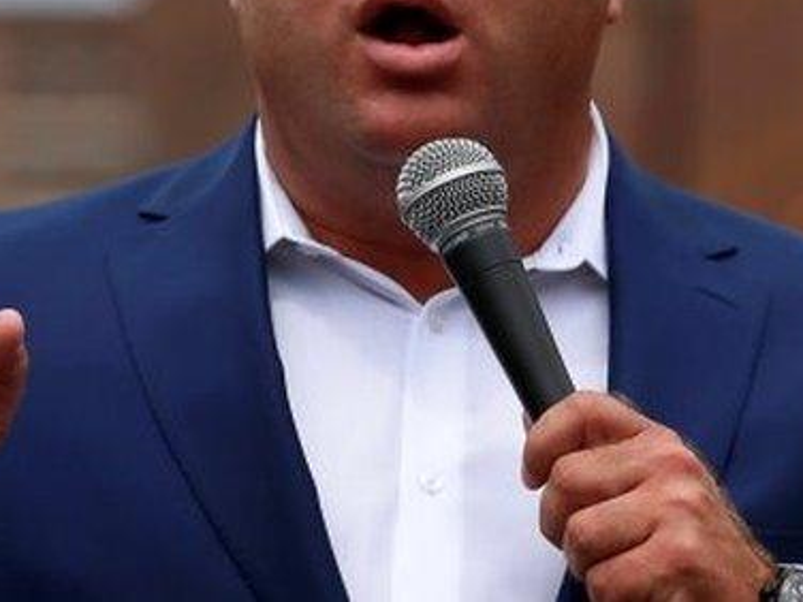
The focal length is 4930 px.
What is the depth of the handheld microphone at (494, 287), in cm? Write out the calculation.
Edge pixels: (419, 145), (574, 391)
True span parallel to the image plane ~ 22.8 cm
Span in pixels = sqrt((574 - 419)**2 + (391 - 145)**2) = 291 px
Distance from the camera = focal length * true span / span in pixels = 4930 * 22.8 / 291 = 386.3 cm
